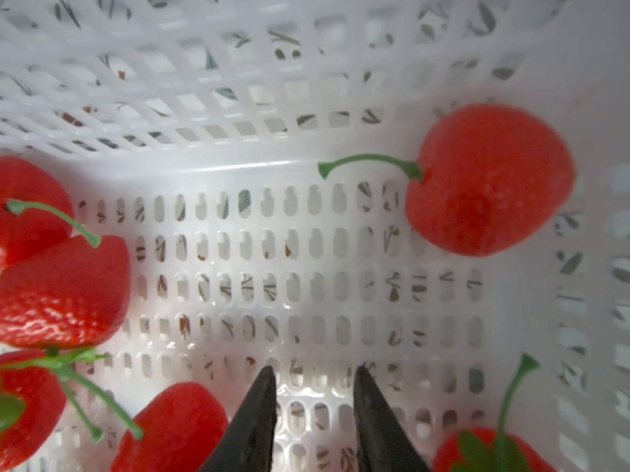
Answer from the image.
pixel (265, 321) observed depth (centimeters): 10.6
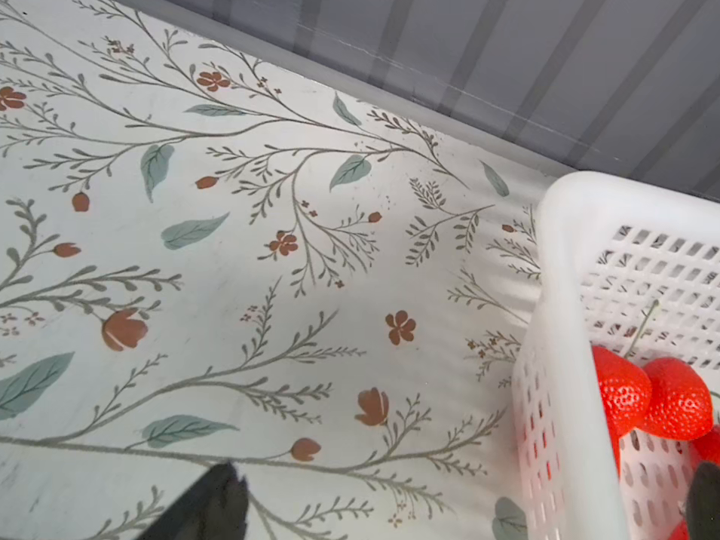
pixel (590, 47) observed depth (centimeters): 30.7
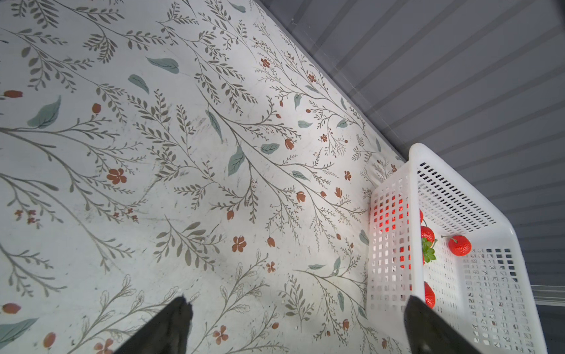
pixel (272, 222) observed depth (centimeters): 27.3
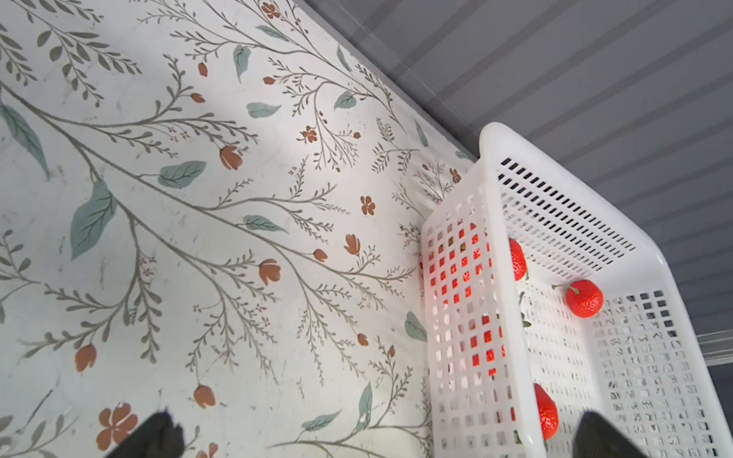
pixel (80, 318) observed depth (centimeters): 19.8
